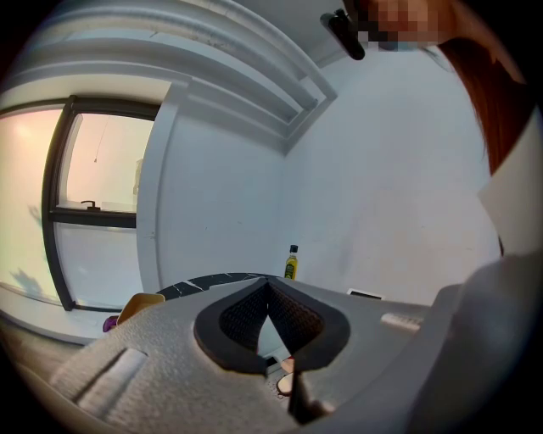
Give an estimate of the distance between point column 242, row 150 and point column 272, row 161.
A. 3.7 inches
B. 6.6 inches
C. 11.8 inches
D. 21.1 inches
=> C
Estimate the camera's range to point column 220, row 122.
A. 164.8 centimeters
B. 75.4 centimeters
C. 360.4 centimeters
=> B
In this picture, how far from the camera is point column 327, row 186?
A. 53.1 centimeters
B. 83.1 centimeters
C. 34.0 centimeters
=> B
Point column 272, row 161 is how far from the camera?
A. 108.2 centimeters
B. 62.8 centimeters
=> A
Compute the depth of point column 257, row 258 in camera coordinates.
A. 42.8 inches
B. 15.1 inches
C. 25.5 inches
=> A
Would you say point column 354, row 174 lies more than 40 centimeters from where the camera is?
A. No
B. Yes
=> B
